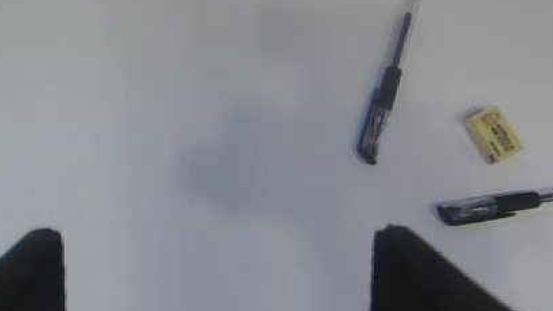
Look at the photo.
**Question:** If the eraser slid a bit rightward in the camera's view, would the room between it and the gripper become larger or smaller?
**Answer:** larger

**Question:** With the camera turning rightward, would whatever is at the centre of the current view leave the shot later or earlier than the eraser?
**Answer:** earlier

